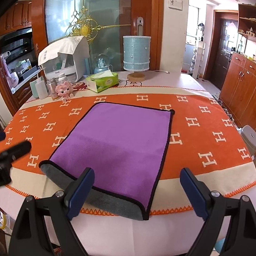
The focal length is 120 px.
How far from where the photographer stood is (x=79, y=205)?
0.08m

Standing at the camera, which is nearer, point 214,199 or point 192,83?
point 214,199

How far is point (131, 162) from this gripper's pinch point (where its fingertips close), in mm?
151

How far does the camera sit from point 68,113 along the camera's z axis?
0.44m

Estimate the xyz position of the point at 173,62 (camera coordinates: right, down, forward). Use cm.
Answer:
(29.1, -44.2, 67.6)

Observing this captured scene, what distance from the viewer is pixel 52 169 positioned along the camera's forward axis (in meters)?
0.24

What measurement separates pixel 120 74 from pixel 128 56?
0.20 metres

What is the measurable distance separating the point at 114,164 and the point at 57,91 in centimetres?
44.1

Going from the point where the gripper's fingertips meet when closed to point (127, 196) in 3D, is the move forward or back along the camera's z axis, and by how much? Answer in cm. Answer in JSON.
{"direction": "forward", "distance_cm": 7.8}

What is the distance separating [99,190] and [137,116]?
0.25 meters

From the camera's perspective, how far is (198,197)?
0.233 feet

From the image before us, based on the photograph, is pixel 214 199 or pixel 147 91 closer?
pixel 214 199

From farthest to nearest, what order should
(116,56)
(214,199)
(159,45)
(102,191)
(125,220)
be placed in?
(116,56) → (159,45) → (102,191) → (125,220) → (214,199)

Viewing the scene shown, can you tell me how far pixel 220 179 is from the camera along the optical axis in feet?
0.70

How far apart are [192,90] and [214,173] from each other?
0.45m

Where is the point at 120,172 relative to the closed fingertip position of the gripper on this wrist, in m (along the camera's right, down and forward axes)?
(-0.028, 0.055, 0.131)

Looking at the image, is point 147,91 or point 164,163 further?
point 147,91

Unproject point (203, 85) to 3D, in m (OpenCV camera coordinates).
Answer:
(1.759, -1.052, 2.304)

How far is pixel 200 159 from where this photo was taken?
265mm

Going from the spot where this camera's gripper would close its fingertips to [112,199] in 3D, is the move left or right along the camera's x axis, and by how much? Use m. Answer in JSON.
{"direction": "left", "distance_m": 0.044}

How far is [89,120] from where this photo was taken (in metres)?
0.39

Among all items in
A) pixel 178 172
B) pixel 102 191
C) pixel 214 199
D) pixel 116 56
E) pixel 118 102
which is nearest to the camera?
pixel 214 199

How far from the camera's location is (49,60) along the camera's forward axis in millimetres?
554

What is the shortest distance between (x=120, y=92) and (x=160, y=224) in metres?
0.50

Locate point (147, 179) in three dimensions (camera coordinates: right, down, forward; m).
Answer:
(0.040, 0.111, 0.241)

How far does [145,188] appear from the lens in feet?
0.74

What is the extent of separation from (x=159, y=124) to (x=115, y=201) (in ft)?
0.81
